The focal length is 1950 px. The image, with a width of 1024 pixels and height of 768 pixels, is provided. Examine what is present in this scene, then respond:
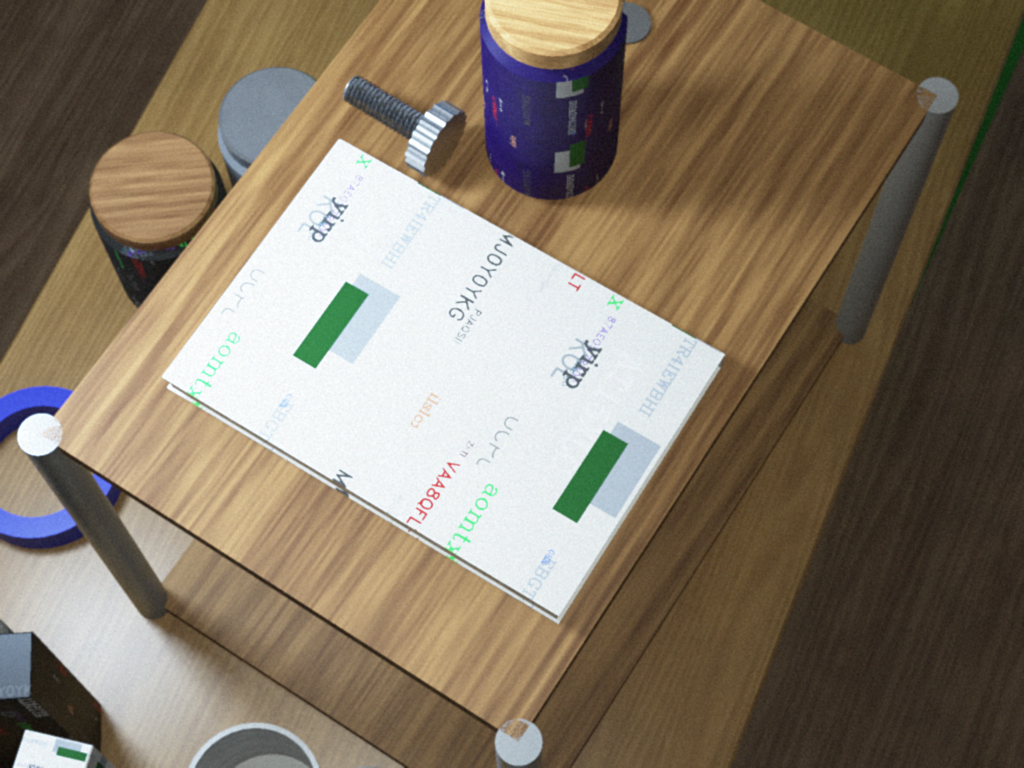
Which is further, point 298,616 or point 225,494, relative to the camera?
point 298,616

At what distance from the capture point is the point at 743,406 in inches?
50.08

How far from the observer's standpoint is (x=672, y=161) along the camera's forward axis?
100.6 cm

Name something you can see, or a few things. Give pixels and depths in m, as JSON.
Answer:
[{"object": "jar", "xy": [151, 205], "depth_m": 1.207}, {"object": "book", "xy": [446, 377], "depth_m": 0.946}]

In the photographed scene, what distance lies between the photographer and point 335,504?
0.939m

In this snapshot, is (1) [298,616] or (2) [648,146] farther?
(1) [298,616]

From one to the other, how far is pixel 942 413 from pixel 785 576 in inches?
28.89

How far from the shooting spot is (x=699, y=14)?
1.039 metres

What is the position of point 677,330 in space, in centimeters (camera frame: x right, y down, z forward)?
(8.1, -2.6, 95.4)

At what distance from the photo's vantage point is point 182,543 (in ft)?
4.112

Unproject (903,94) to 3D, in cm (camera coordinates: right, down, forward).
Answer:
(20.5, -15.1, 101.9)

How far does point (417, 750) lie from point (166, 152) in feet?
1.320

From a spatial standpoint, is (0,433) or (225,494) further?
(0,433)

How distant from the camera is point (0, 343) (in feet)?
6.440

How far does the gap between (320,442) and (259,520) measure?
48mm

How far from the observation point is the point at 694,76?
1.025 m

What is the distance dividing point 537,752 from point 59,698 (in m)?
0.338

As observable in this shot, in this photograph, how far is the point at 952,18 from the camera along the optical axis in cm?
139.3
